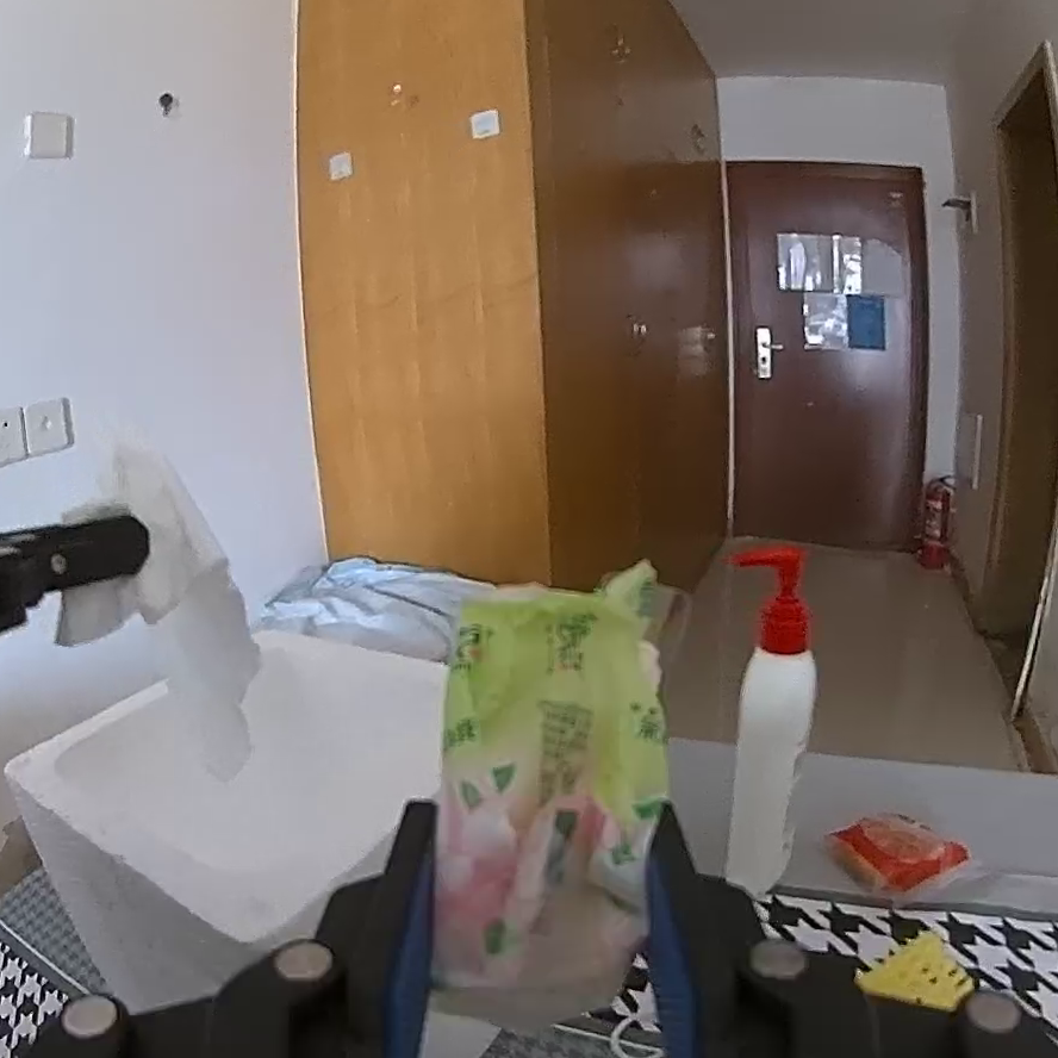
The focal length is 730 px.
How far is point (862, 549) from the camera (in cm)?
359.0
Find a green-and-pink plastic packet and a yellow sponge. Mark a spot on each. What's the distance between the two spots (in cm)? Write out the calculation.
Green-and-pink plastic packet: pixel (555, 766), depth ≈ 11.2 cm
Yellow sponge: pixel (915, 969), depth ≈ 25.5 cm
Difference across the image ≈ 19.7 cm
Depth difference = 25.5 - 11.2 = 14.3 cm
Distance = sqrt(difference across the image^2 + depth difference^2) = sqrt(19.7^2 + 14.3^2) = 24.3 cm
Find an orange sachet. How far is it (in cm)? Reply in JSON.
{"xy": [901, 850], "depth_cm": 38.6}
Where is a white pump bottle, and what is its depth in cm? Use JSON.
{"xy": [770, 730], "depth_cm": 35.9}
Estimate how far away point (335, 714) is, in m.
0.359
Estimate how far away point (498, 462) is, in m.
1.491
